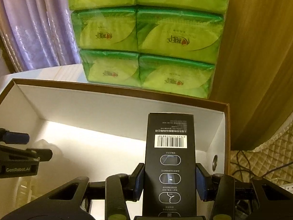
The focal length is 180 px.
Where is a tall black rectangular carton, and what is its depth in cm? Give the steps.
Position in the image: (171, 162)
Edge pixels: (145, 164), (195, 166)
Size in the image = sqrt((195 - 145)^2 + (166 - 164)^2) = 50 px
Real size ≈ 3.7 cm
Depth = focal length * real size / size in the image = 180 * 3.7 / 50 = 13.3 cm
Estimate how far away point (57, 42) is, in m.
1.034
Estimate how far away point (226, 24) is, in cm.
32.9
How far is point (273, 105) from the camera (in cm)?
57.0
